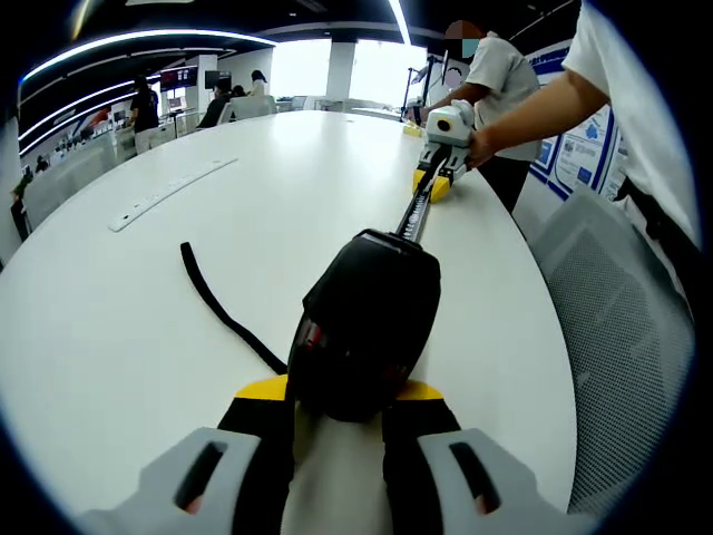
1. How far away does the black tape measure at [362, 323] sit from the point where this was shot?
0.074 metres, roughly.
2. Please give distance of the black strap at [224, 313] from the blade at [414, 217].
About 0.226 metres apart.
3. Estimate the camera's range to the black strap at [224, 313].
Roughly 0.152 metres from the viewpoint.
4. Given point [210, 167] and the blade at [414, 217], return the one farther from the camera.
Looks like point [210, 167].
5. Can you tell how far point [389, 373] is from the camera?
0.076 metres or so.
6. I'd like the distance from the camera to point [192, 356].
I'd say 0.125 metres.
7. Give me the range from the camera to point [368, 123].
Its depth is about 1.117 metres.
